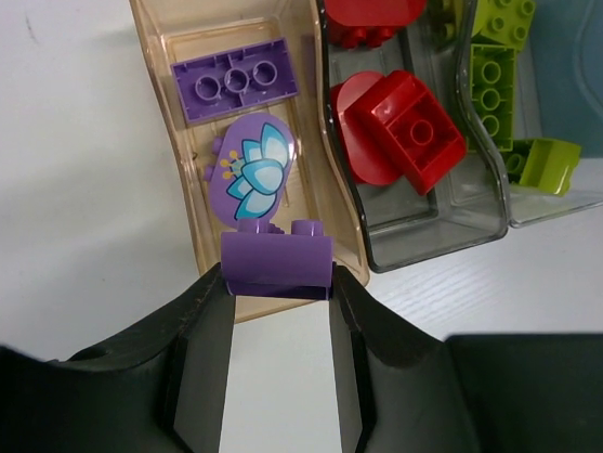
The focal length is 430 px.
> how about the tan bin at (x=161, y=77), is it farther than 10 centimeters from the camera
Write 1 for yes and 0 for no.
1
> Which lies at the greater depth: pixel (x=164, y=62) or the purple brick at (x=277, y=263)?
pixel (x=164, y=62)
> Give the depth of pixel (x=213, y=23) relative to the camera.
roughly 23.9 centimeters
> Is it the case that pixel (x=222, y=288) lies farther from the camera than pixel (x=358, y=235)? Write 1 for yes and 0 for no.
0
> which one closer to camera, pixel (x=145, y=33) or pixel (x=205, y=412)?
pixel (x=205, y=412)
> does pixel (x=437, y=38) sit further than 20 centimeters away from the lens
Write 1 for yes and 0 for no.
1
> Straight-line distance, pixel (x=213, y=23) to pixel (x=358, y=235)?
roughly 14.7 centimeters
> How far apart are the purple brick at (x=277, y=263) and the tan bin at (x=161, y=77) in real space, point to point?
roughly 12.7 centimeters
